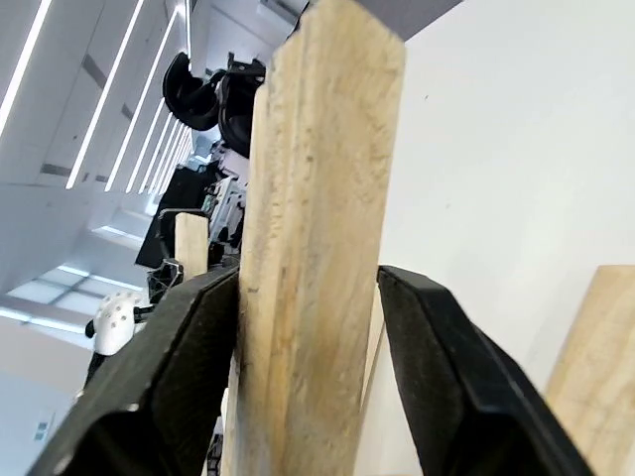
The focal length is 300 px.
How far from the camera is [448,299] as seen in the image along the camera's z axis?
71 millimetres

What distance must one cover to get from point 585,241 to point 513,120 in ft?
0.398

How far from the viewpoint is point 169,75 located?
883mm

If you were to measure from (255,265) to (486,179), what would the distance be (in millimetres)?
227

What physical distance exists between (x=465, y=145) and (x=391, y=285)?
0.786 feet

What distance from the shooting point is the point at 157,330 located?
61mm

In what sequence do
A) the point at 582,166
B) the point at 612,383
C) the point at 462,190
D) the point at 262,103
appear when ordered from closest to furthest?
the point at 262,103 → the point at 612,383 → the point at 582,166 → the point at 462,190

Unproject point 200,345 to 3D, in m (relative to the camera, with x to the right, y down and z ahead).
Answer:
(-0.025, 0.019, 0.066)

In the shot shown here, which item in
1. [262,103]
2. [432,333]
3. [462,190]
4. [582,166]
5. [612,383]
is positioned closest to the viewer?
[432,333]

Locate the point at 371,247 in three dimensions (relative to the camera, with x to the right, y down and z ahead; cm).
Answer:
(1.4, -0.2, 7.5)

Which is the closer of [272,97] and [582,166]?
[272,97]

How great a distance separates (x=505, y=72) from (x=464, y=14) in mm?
134

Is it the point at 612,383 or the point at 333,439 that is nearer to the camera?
the point at 333,439

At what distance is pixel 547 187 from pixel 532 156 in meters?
0.032

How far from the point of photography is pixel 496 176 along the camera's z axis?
9.06 inches

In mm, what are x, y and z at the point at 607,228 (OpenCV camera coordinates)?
(153, -15, 156)

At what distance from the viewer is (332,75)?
6.8 cm

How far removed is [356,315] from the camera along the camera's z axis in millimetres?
75

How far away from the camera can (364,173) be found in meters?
0.073

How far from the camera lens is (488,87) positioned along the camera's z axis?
0.269 m

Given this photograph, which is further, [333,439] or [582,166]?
[582,166]

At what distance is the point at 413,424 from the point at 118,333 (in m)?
0.347

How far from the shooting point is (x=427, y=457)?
66 millimetres
